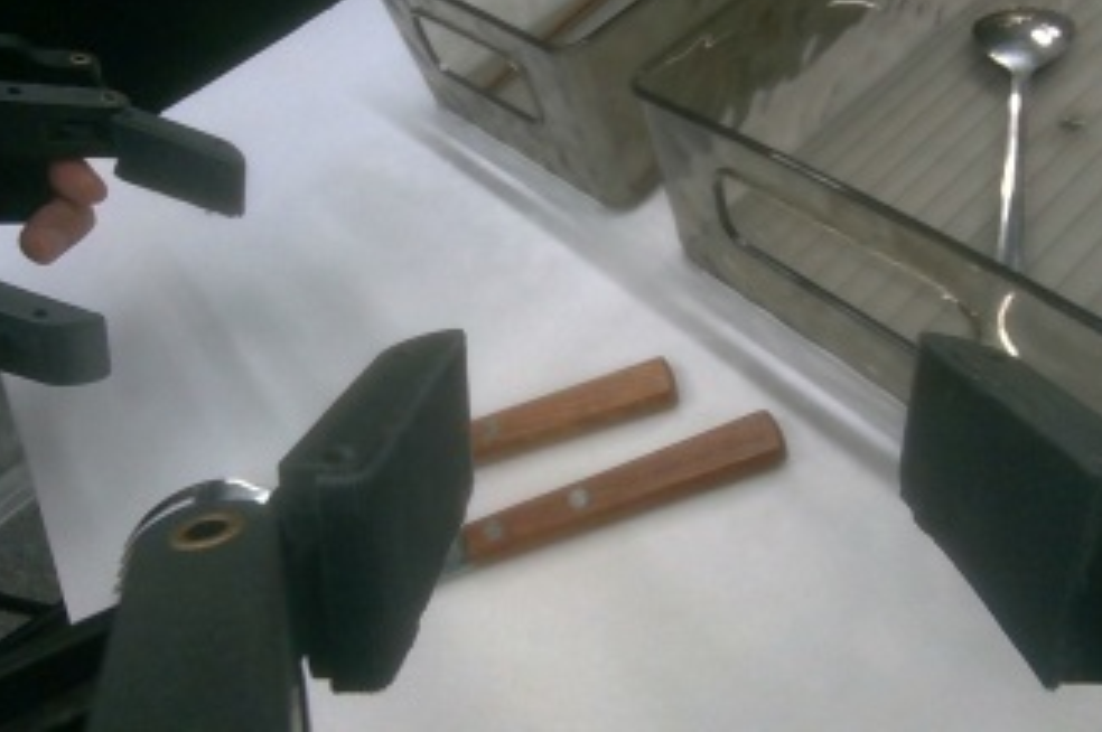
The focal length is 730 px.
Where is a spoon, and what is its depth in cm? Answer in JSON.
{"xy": [1023, 35], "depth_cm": 29.2}
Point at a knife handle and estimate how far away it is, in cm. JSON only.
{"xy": [734, 451], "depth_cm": 21.1}
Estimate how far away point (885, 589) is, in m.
0.19
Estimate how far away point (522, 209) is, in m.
0.31
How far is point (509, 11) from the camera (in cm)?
37.9
